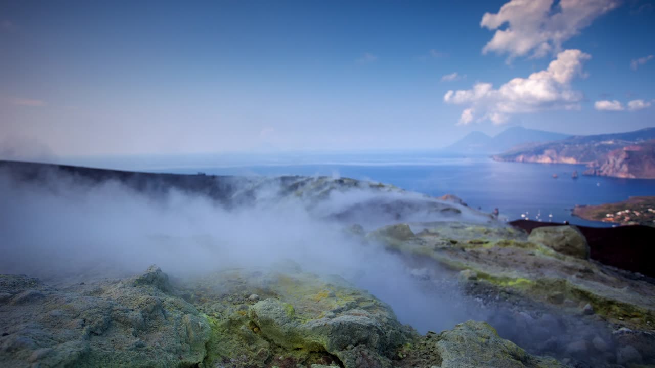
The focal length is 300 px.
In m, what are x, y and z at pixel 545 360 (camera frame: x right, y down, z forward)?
(2.09, 1.69, 2.86)

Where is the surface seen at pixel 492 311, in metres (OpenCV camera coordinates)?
(2.91, 2.24, 5.28)

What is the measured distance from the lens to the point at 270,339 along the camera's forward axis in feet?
9.38

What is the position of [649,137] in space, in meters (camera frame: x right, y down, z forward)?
(34.79, -5.00, 32.34)

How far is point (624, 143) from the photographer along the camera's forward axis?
34.6m

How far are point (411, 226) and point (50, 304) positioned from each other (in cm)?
1212

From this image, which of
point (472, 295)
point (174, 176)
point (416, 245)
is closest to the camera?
point (472, 295)

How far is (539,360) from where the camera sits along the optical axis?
2844mm

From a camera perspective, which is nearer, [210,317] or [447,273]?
[210,317]

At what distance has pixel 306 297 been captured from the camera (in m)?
3.60

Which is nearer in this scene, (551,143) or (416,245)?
(416,245)

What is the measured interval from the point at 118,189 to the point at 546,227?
1364cm

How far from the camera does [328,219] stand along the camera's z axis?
42.5 feet

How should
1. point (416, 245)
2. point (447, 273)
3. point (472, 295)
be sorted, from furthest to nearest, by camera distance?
1. point (416, 245)
2. point (447, 273)
3. point (472, 295)

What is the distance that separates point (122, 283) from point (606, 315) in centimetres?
731

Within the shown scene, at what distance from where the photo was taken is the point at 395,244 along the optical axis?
27.1 feet

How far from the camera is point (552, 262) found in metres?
7.61

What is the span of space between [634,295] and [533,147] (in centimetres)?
7872

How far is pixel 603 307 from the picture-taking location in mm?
5305

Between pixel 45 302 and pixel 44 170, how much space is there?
7795mm

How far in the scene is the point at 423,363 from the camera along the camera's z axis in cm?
269

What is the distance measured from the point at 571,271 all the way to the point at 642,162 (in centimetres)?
2920

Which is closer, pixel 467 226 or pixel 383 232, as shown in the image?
pixel 383 232
